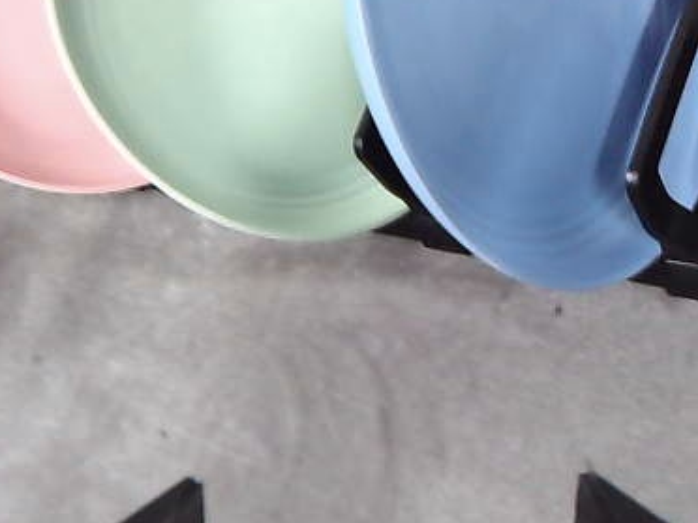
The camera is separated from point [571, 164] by 32 cm.
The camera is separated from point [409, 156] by 25 cm.
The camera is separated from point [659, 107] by 28 cm.
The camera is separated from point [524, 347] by 35 cm.
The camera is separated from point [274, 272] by 43 cm.
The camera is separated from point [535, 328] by 35 cm.
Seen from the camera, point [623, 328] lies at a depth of 34 cm.
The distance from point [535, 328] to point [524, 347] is 1 cm.
